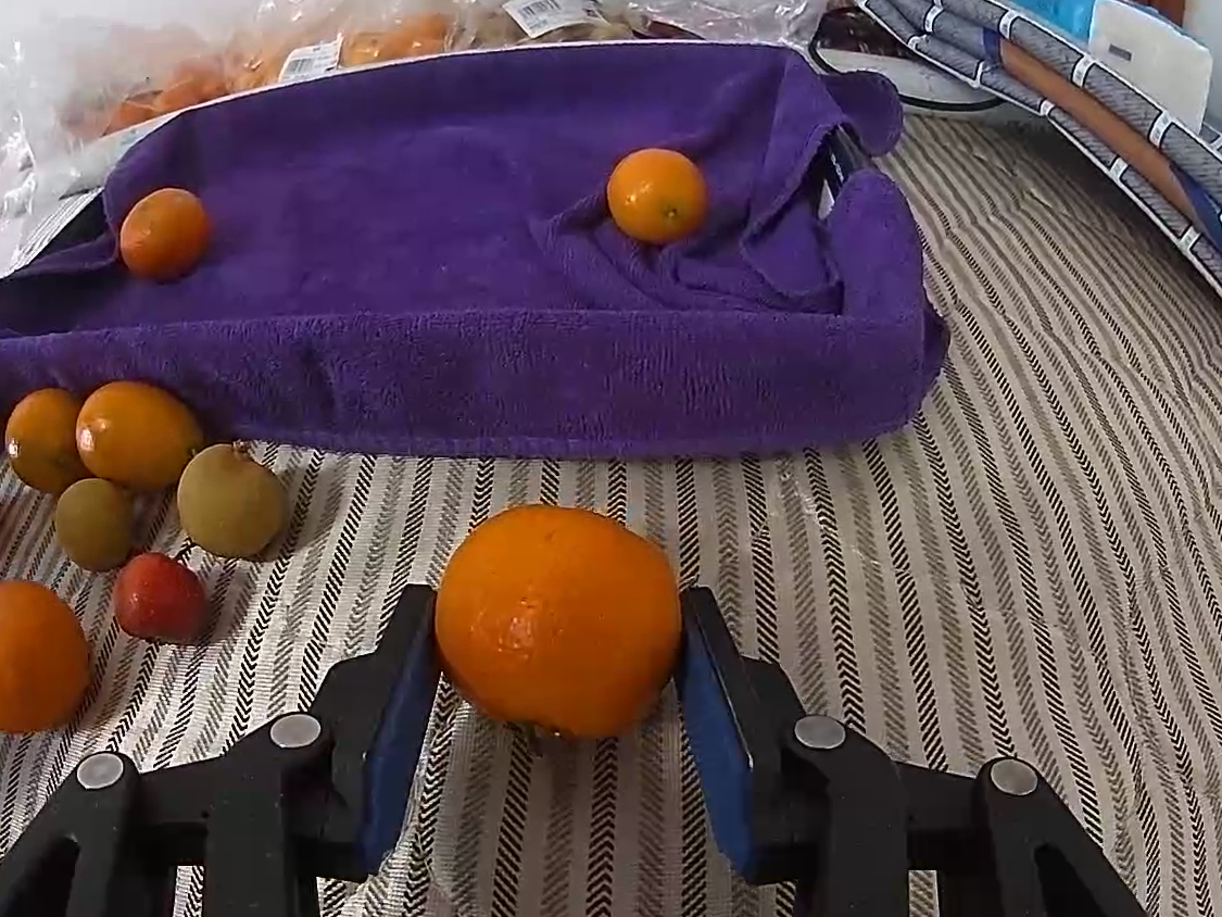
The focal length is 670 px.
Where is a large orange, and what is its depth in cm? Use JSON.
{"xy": [558, 618], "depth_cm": 9.5}
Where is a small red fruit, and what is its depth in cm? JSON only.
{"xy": [161, 599], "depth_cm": 12.7}
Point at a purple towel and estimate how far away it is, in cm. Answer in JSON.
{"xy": [420, 275], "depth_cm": 21.2}
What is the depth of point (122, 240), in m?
0.23
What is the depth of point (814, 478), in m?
0.15
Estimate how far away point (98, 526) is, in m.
0.14
